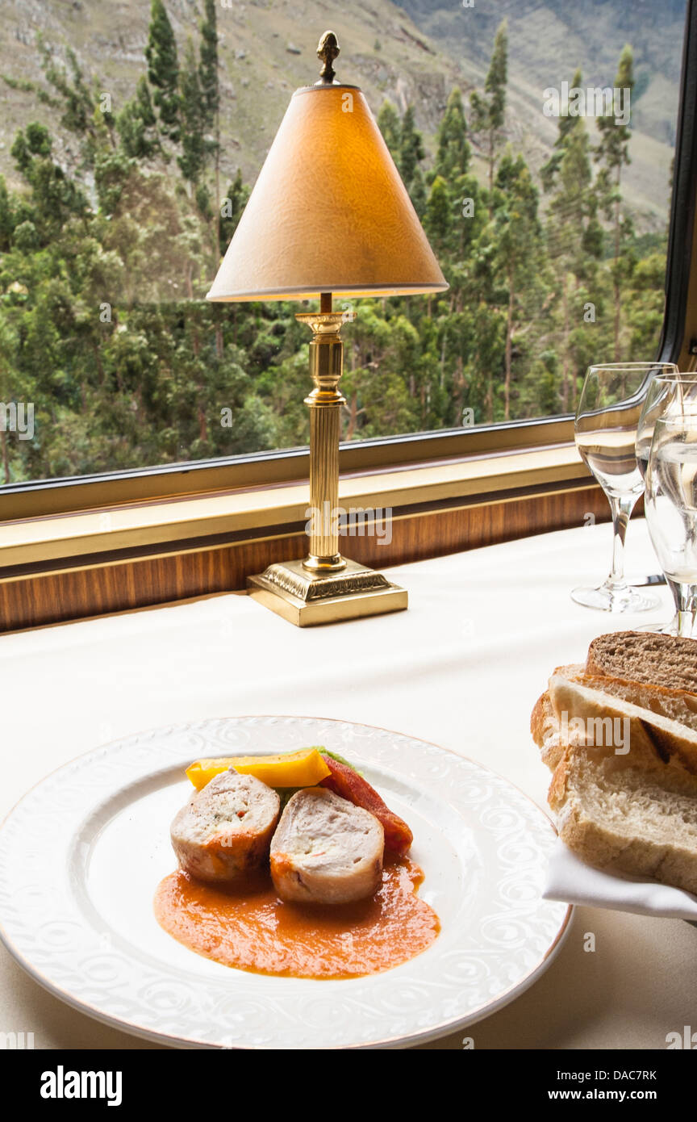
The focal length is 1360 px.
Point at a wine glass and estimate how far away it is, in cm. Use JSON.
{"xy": [642, 460], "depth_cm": 96.2}
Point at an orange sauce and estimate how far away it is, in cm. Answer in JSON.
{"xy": [298, 927], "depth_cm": 62.5}
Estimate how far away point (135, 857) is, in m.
0.675
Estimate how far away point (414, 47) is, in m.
1.363
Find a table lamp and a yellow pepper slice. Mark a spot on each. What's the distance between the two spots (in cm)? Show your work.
Table lamp: at (324, 256), depth ≈ 92.7 cm
Yellow pepper slice: at (265, 768), depth ≈ 68.7 cm
Offset across the image ≈ 31.3 cm
Depth offset = 92.7 - 68.7 = 24.0 cm
Straight-line distance = √(offset across the image² + depth offset²) = √(31.3² + 24.0²) = 39.4 cm
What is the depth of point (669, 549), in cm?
85.7
